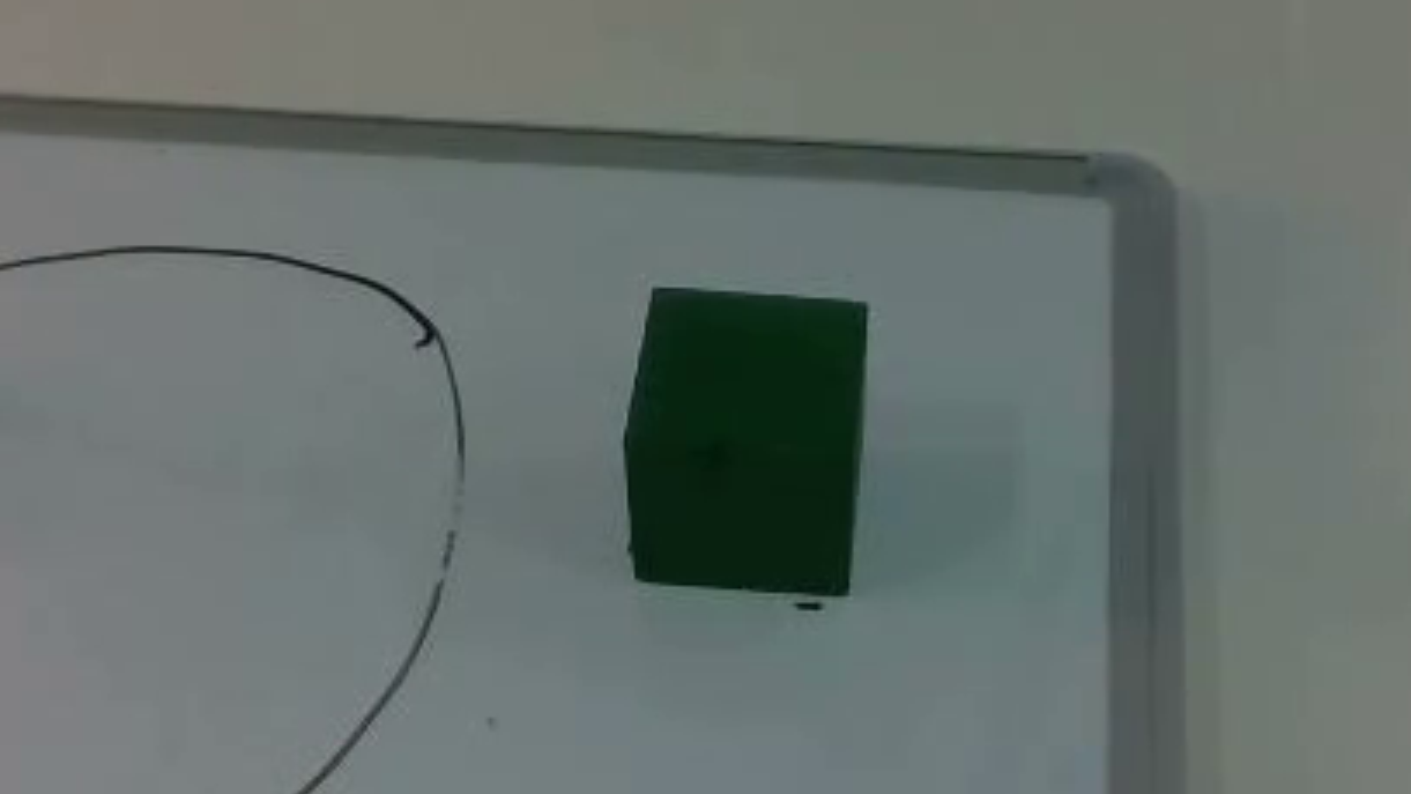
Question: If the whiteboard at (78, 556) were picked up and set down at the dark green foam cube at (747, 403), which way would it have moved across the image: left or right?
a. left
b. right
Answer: b

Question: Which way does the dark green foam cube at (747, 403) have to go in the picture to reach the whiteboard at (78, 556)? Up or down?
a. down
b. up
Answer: a

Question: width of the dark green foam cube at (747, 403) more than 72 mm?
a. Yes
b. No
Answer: b

